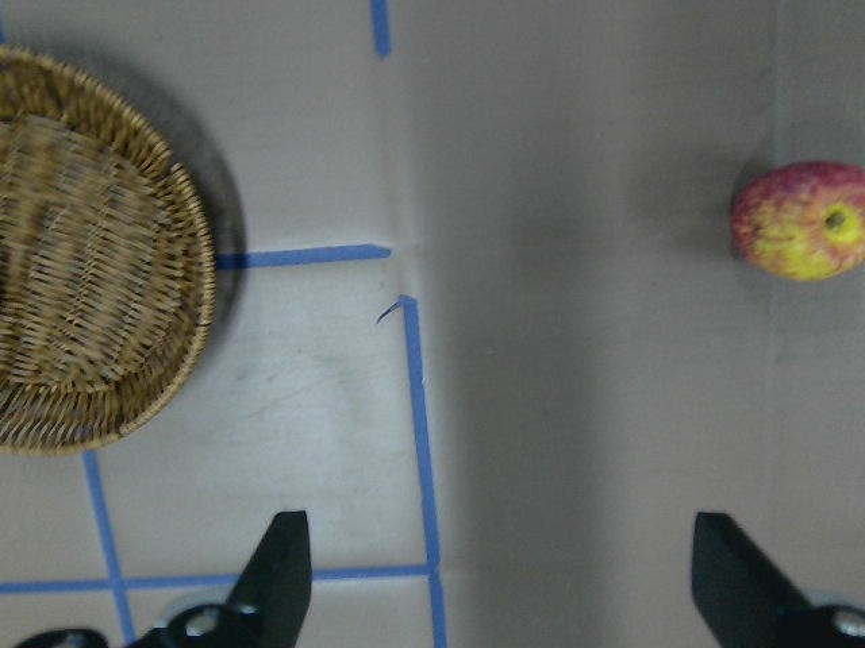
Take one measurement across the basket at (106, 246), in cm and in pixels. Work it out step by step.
True size ≈ 21.2 cm
Edges: (107, 89), (107, 442)
Size in the image = 442 − 89 = 353 px
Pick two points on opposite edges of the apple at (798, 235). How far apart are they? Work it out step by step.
True size ≈ 6.5 cm
Edges: (798, 162), (798, 280)
Size in the image = 280 − 162 = 118 px
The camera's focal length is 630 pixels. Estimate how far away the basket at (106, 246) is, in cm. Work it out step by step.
Depth = focal length × true size / size in the image = 630 × 21.2 / 353 = 37.8 cm
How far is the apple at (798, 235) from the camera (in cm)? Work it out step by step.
Depth = focal length × true size / size in the image = 630 × 6.5 / 118 = 34.7 cm
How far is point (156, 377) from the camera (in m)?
0.400
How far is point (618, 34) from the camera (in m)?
0.371
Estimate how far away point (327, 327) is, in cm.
41.5
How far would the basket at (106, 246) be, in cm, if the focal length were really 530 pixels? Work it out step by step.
Depth = focal length × true size / size in the image = 530 × 21.2 / 353 = 31.8 cm
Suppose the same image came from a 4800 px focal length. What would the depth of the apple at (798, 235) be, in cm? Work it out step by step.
Depth = focal length × true size / size in the image = 4800 × 6.5 / 118 = 264.4 cm
